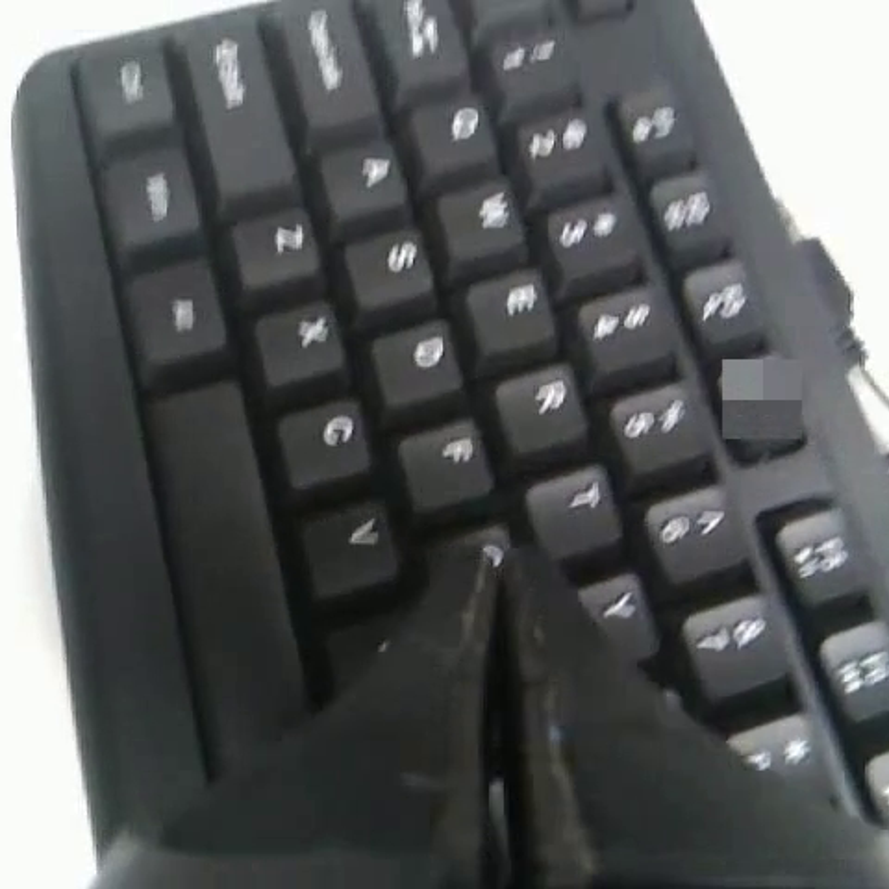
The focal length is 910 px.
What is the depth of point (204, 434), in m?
0.16
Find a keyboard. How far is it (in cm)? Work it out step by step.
Position in the image: (454, 243)
Edges: (41, 442), (871, 442)
Span in the image = 871 - 41 = 830 px
True span ≈ 14.8 cm
Distance = focal length × true span / span in the image = 910 × 14.8 / 830 = 16.2 cm
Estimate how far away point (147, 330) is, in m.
0.16
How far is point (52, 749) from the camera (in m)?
0.16
